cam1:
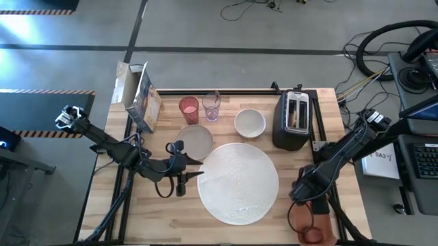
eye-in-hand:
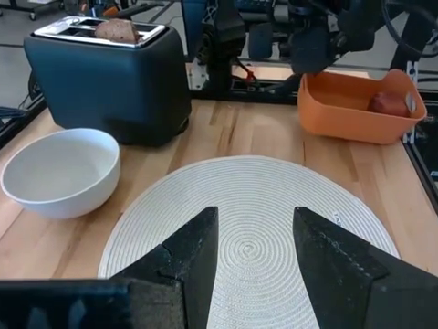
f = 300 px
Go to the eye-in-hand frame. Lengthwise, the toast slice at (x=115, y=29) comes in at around 0.068 meters.
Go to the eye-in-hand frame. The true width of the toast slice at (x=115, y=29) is 0.034 meters.
